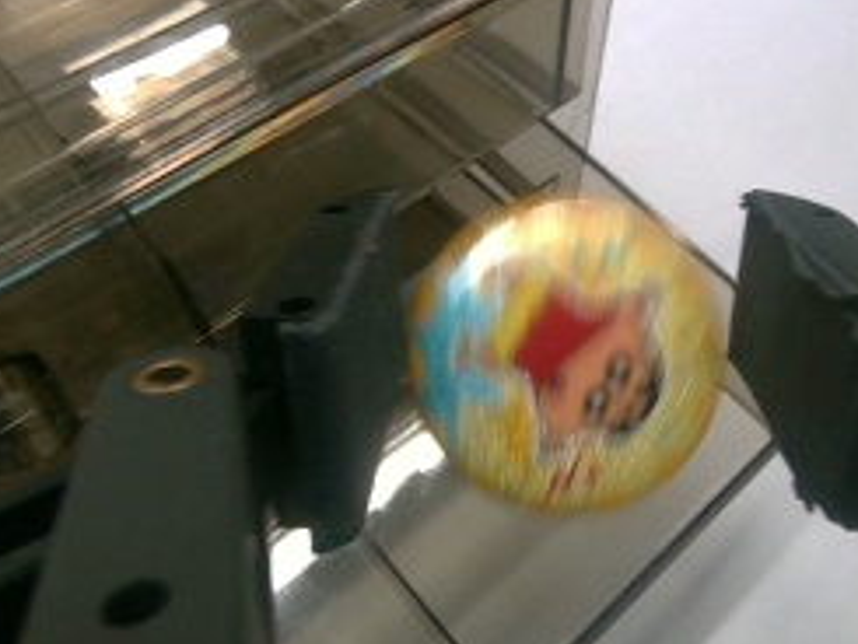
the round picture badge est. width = 3.9 cm
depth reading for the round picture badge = 9.5 cm
